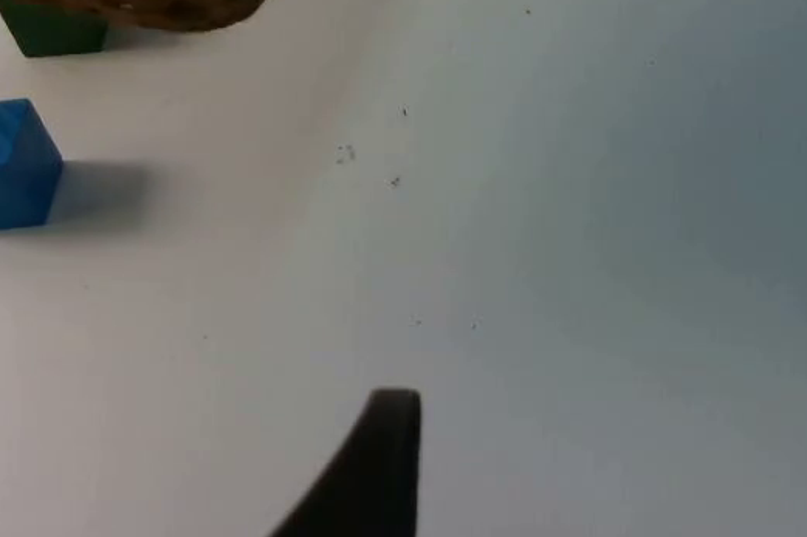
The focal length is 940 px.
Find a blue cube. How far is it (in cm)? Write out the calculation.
Position in the image: (8, 163)
Edge pixels: (13, 99), (13, 228)
Size in the image = 228 − 99 = 129 px
True size ≈ 7.0 cm
Depth = focal length × true size / size in the image = 940 × 7.0 / 129 = 51.0 cm
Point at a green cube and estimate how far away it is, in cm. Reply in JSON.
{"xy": [48, 31], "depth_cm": 60.3}
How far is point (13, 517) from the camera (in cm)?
41.4
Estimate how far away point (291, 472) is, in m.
0.42
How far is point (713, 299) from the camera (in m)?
0.46
